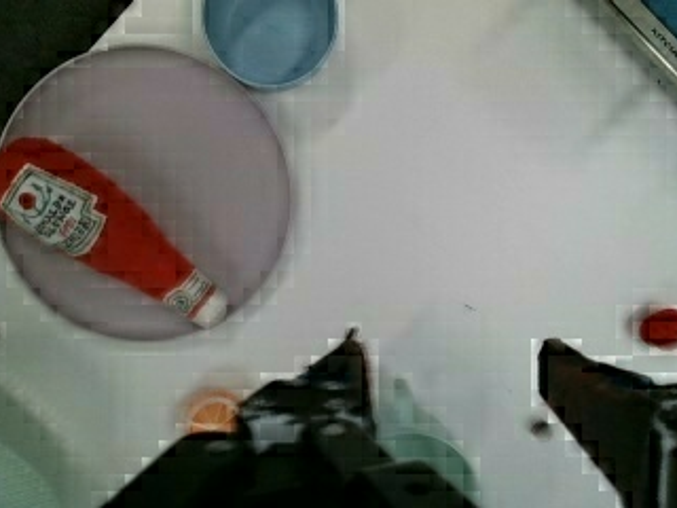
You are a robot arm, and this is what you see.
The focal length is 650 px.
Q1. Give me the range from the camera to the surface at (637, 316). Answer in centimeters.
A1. Roughly 60.8 cm

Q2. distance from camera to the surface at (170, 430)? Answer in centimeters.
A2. Roughly 59.5 cm

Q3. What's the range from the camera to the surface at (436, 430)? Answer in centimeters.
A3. Roughly 60.1 cm

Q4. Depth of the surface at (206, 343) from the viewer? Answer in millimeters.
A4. Roughly 598 mm

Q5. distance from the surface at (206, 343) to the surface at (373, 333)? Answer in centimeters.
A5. Roughly 15.4 cm

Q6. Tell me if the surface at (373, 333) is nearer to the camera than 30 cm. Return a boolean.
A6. False

